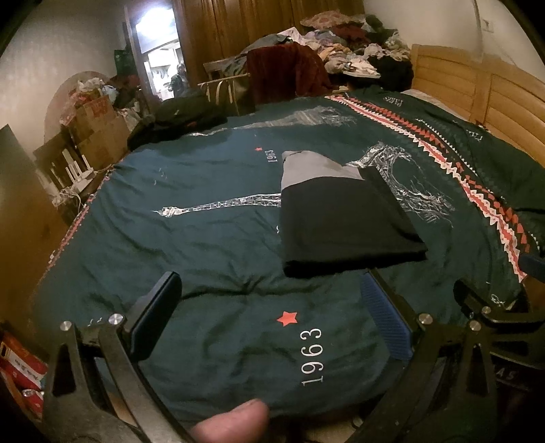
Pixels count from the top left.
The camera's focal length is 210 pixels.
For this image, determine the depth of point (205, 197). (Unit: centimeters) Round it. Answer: about 52 cm
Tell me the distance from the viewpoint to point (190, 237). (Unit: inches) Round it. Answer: about 16 in
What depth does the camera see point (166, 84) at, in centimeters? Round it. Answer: about 206 cm
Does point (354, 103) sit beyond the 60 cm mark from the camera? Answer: yes
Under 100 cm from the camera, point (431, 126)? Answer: yes
